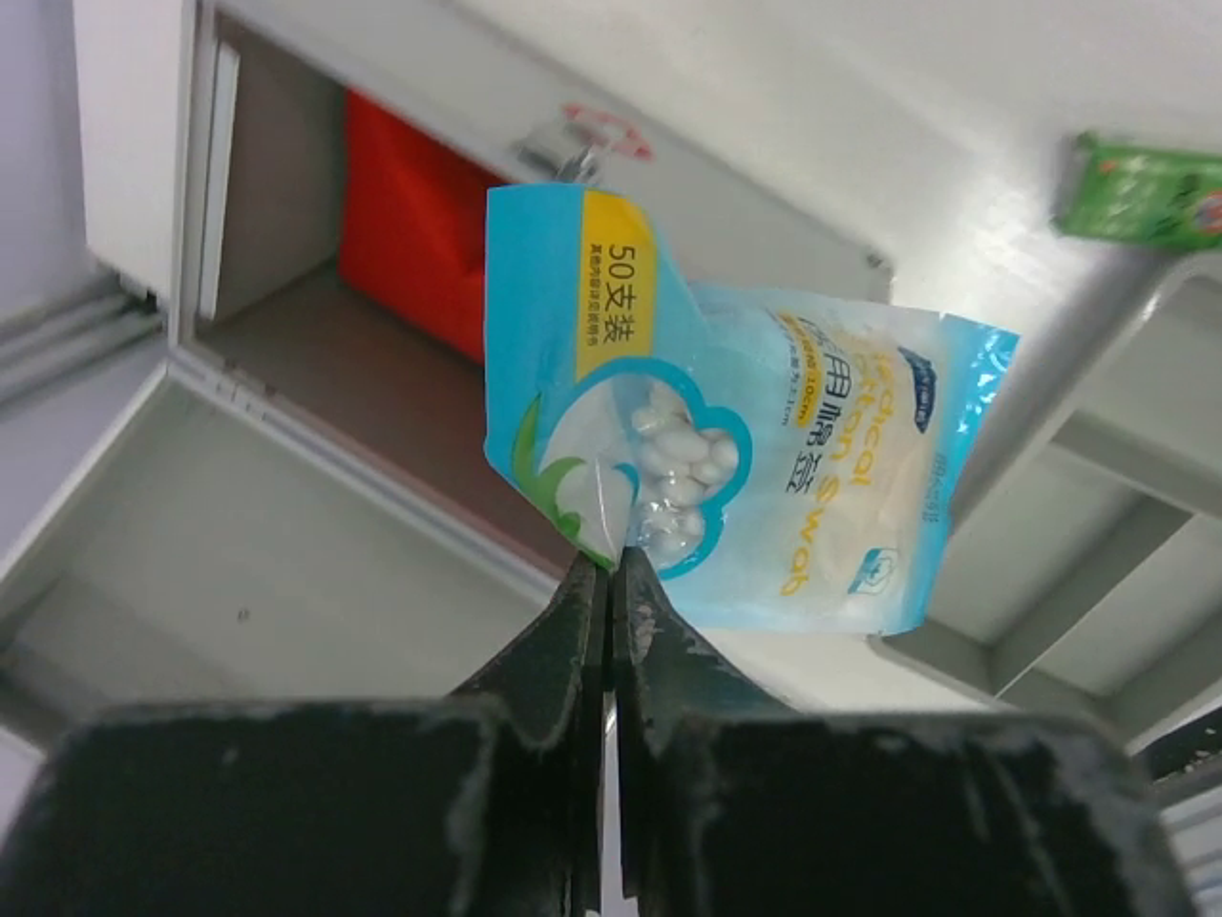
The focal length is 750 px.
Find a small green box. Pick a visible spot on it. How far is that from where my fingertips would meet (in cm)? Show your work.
Where the fingertips would meet: pixel (611, 553), depth ≈ 14.9 cm
Small green box: pixel (1142, 195), depth ≈ 26.1 cm
Ahead = object depth - fingertip depth = 26.1 - 14.9 = 11.2 cm
Right of the fingertips ≈ 18.7 cm
Down from the fingertips ≈ -11.2 cm
Distance = sqrt(ahead^2 + right^2 + down^2) = sqrt(11.2^2 + 18.7^2 + (-11.2)^2) = 24.5 cm
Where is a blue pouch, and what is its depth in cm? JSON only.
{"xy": [766, 438], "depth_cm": 15.5}
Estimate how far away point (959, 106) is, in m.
0.281
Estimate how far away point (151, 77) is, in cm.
39.1
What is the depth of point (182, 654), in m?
0.336
